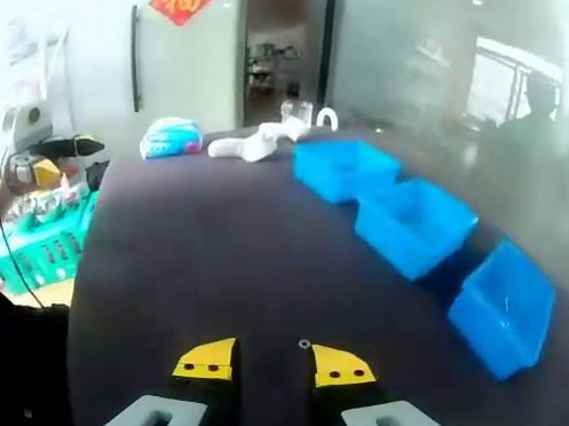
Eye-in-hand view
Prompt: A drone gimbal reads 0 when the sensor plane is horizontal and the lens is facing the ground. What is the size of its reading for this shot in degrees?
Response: 55

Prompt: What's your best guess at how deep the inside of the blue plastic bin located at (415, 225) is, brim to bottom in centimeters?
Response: 4.7

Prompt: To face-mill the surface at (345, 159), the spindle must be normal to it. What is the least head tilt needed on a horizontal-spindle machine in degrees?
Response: 22

